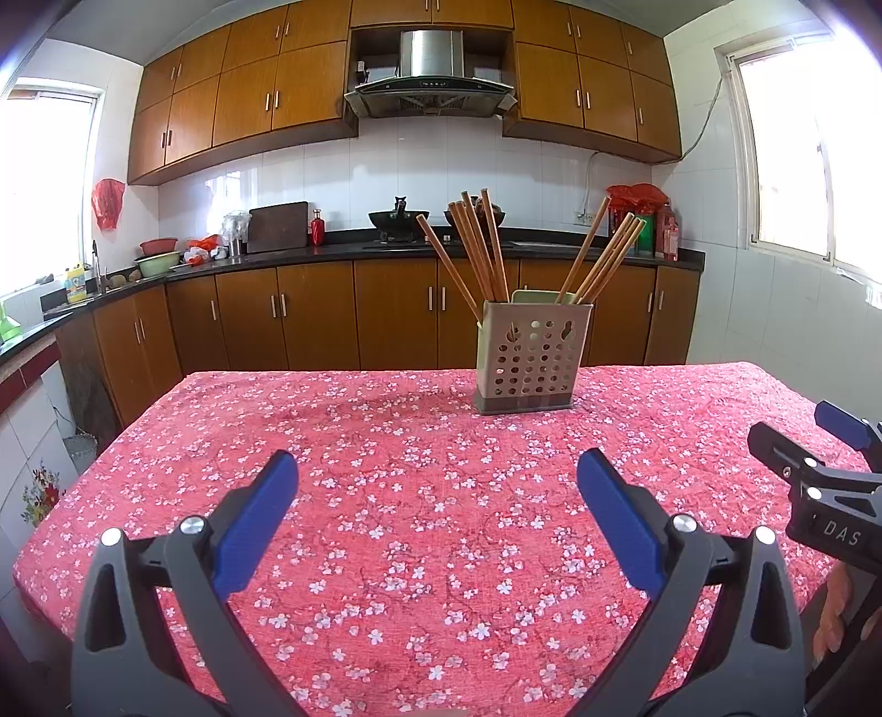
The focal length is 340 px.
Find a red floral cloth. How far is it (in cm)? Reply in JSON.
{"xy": [439, 561], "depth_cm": 21.7}
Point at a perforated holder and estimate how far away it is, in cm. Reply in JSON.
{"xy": [531, 340], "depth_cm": 38.5}
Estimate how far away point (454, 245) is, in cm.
151.9
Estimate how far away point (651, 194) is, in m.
1.684
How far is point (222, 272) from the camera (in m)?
1.422
